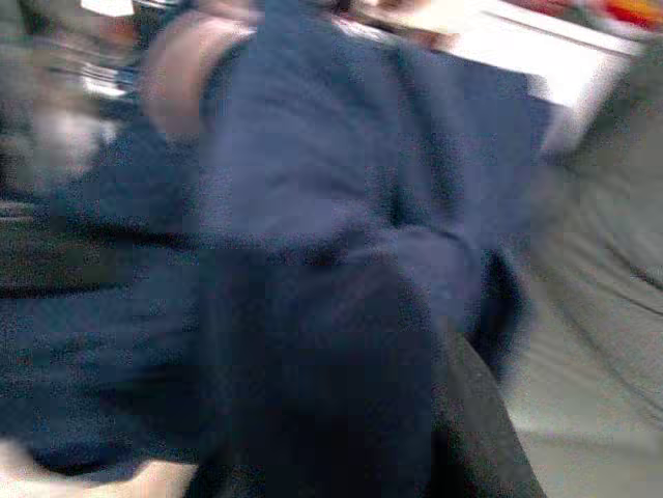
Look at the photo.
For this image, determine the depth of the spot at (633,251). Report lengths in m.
Estimated at 0.709 m.
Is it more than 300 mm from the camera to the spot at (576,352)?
Yes.
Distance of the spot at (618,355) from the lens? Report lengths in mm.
Close to 672 mm.
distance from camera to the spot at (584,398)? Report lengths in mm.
608 mm.
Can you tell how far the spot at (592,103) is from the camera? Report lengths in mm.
Estimated at 931 mm.
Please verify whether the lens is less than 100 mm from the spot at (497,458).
Yes.
